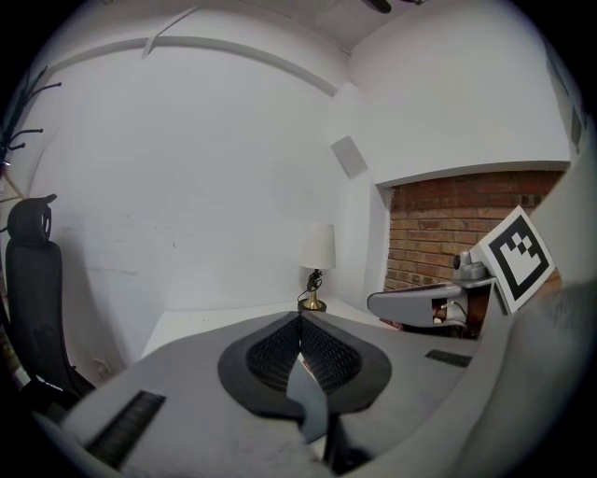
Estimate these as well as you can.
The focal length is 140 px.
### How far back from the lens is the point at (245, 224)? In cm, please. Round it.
56 cm

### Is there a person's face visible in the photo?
No

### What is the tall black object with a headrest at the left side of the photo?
It is a black office chair.

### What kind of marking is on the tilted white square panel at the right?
A black-and-white blocky fiducial pattern

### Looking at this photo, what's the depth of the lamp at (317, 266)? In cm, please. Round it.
53 cm

